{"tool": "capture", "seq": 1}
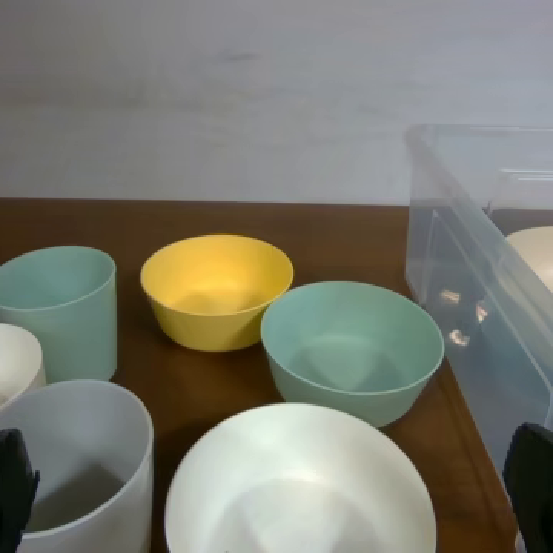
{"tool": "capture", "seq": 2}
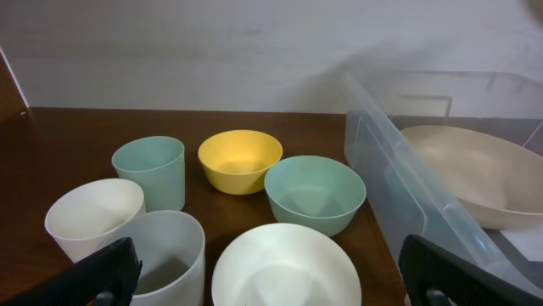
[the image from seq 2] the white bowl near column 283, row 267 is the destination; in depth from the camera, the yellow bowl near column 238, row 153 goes closer
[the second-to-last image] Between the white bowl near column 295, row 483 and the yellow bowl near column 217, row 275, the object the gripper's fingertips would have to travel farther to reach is the yellow bowl.
